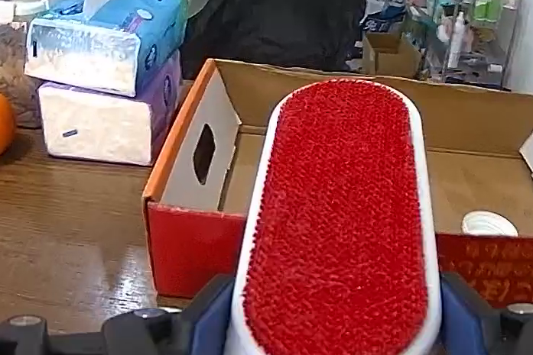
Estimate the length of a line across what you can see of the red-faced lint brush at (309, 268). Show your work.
True size ~ 4.8 cm
Edges: (240, 257), (438, 291)
Size in the image = sqrt((438 - 240)**2 + (291 - 257)**2) = 201 px
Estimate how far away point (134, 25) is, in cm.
41.8
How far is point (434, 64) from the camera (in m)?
2.167
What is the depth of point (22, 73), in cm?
45.2
